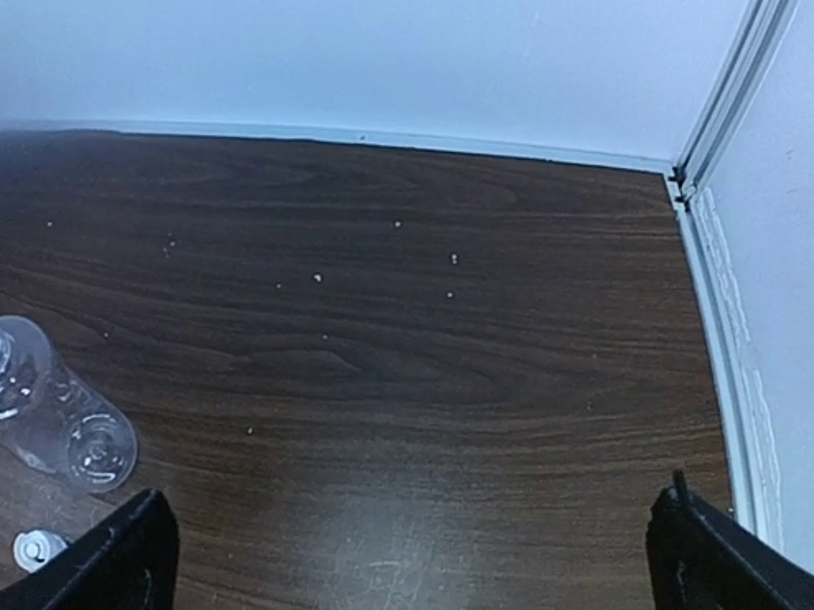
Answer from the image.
**Question:** remaining fingertip advance to the small bottle near <18, 391>? [millimeters] Format: JSON
**Answer:** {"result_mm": 115}

**Question:** how far left or right do the fingers have to go to be in line with the white cap
[millimeters] Format: JSON Positive means right.
**Answer:** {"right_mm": -242}

**Question:** Estimate how far from the lens the white cap is. [millimeters] Format: JSON
**Answer:** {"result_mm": 269}

**Question:** In the left-right direction, how far is the small bottle near <18, 391> from the fingers? [millimeters] Format: JSON Use signs: + is right.
**Answer:** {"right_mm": -198}

